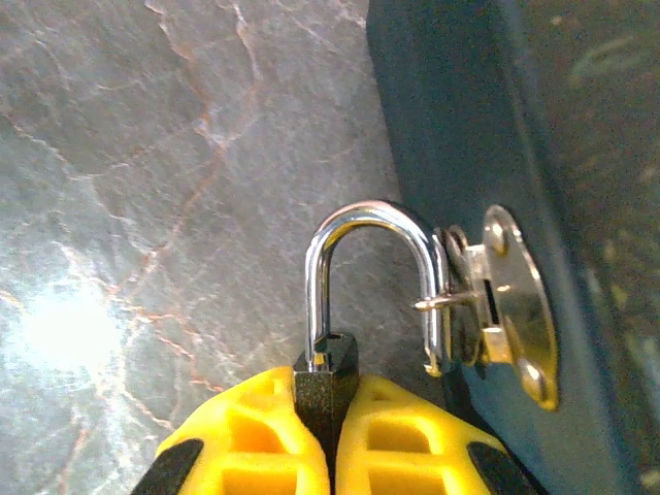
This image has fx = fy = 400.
Range to pixel 163,377 (cm)? 11cm.
Range to the padlock seen at 328,385 (cm)? 7cm.
Range to pixel 59,308 (cm)? 11cm.
Range to pixel 69,317 (cm)? 11cm.
Range to the brass hasp seen at 510,300 (cm)? 5cm.
Range to pixel 113,56 (cm)? 11cm.
From the viewpoint of this shot, is pixel 32,209 under 5cm away? Return a boolean. False
